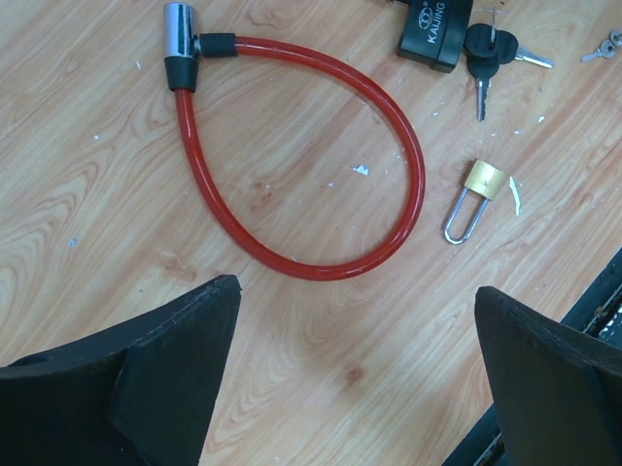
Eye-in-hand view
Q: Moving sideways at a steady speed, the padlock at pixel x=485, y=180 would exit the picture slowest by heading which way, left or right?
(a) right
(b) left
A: (b)
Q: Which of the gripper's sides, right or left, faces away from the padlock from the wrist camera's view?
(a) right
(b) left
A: (b)
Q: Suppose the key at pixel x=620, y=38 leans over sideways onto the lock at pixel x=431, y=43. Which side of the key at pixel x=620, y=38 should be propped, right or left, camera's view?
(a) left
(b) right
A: (a)
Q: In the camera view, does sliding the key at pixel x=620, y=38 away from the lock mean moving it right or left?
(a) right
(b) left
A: (a)
